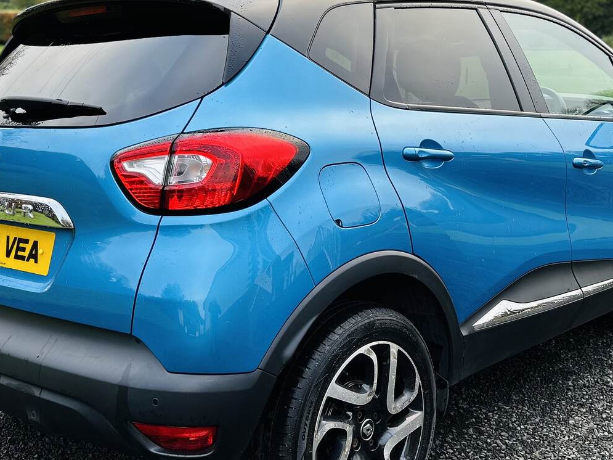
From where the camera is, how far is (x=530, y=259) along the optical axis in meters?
3.22

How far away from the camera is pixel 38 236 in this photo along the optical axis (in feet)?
8.29

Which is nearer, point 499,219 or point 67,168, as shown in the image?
point 67,168

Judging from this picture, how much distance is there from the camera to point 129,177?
2331 millimetres

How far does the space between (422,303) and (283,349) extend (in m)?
0.69

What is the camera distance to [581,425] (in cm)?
352

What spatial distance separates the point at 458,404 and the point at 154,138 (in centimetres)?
209

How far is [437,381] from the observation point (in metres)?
3.02

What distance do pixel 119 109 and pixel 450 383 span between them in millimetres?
1535

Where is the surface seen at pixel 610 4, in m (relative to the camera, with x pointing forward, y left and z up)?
(52.86, -20.21, 14.98)

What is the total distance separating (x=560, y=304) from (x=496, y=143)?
80 centimetres

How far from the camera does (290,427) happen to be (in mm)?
2398

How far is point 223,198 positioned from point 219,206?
0.02 meters

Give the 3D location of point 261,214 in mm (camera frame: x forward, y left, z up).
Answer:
(2300, 125, 44)

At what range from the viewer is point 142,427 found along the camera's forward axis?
230 centimetres

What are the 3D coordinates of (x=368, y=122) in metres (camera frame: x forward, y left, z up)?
(2.63, -0.20, 0.35)

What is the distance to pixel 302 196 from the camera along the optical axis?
7.80ft

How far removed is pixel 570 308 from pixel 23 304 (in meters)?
2.21

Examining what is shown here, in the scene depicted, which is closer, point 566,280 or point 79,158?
point 79,158

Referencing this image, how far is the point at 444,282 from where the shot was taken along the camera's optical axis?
2.84 m

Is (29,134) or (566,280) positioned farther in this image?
(566,280)
